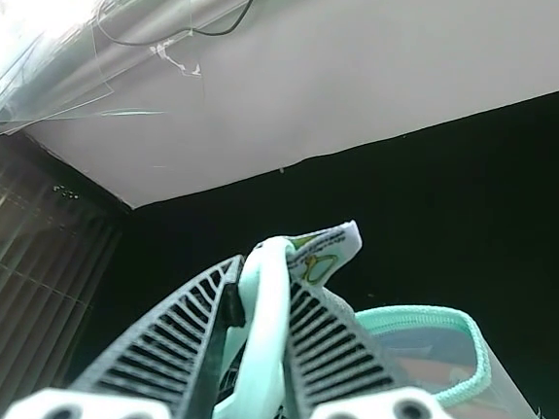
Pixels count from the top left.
Distance between the spot at (556, 43) and the spot at (175, 58) please
[A] 17.1 centimetres
[B] 36.9 centimetres
[C] 171.6 centimetres
[D] 79.6 centimetres
[B]

how far away is the spot at (296, 52) from the camera in this shot
[A] 97.6 centimetres
[B] 45.0 centimetres
[C] 143.7 centimetres
[D] 66.2 centimetres
[B]

Say how far the spot at (296, 52) is from the spot at (281, 338).
[A] 14.9 centimetres
[B] 24.3 centimetres
[C] 64.7 centimetres
[D] 39.6 centimetres
[D]

what is distance of the spot at (281, 338) to the camera
[A] 10.4 centimetres
[B] 16.5 centimetres
[C] 26.3 centimetres
[D] 6.5 centimetres
[A]

Please give distance of the spot at (366, 258) from the spot at (117, 231).
[A] 79.4 centimetres
[B] 51.0 centimetres
[B]

